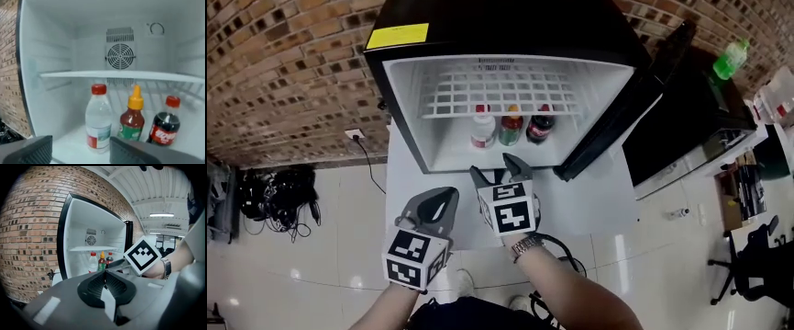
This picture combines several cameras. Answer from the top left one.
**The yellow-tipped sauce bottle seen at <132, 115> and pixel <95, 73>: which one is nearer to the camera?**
Pixel <95, 73>

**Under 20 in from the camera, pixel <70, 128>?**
Yes

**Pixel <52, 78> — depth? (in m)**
Roughly 0.225 m

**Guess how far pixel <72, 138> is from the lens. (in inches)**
Roughly 9.3 in

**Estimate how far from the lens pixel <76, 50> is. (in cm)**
Roughly 32.3 cm

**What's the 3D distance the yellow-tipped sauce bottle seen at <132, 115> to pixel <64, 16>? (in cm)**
Roughly 32.6 cm

